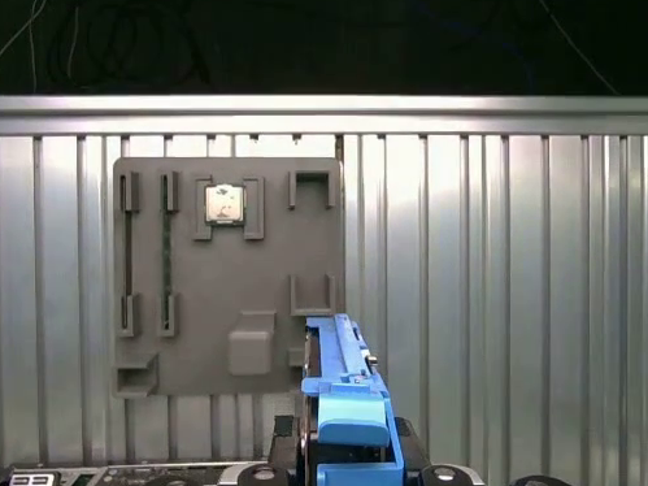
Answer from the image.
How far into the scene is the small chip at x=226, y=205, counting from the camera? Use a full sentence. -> In this image, the depth of the small chip at x=226, y=205 is roughly 0.455 m.
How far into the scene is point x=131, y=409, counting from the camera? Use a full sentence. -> In this image, the depth of point x=131, y=409 is roughly 0.475 m.
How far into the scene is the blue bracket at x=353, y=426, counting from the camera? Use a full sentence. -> In this image, the depth of the blue bracket at x=353, y=426 is roughly 0.125 m.
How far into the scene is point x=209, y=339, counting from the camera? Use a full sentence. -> In this image, the depth of point x=209, y=339 is roughly 0.468 m.
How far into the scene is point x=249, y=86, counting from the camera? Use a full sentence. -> In this image, the depth of point x=249, y=86 is roughly 1.287 m.
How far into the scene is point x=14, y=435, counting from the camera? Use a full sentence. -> In this image, the depth of point x=14, y=435 is roughly 0.470 m.
